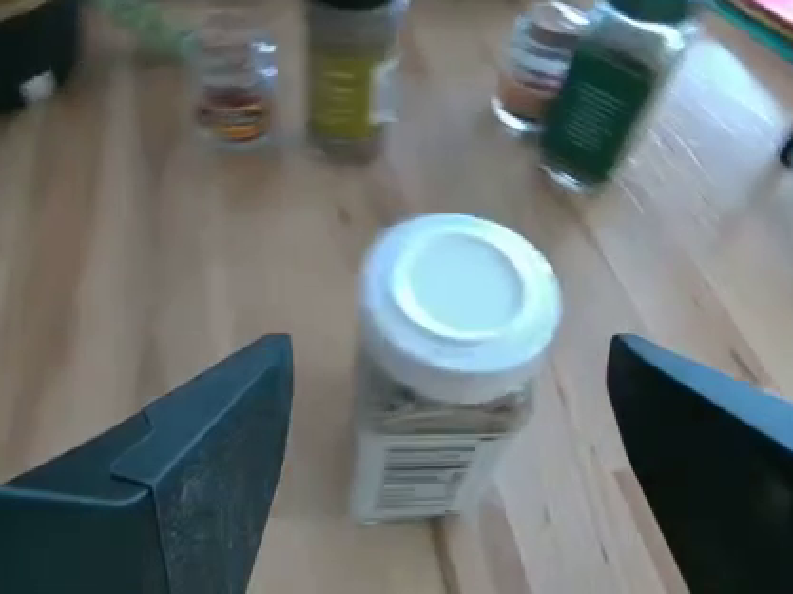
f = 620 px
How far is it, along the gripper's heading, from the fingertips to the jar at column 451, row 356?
around 1.6 centimetres
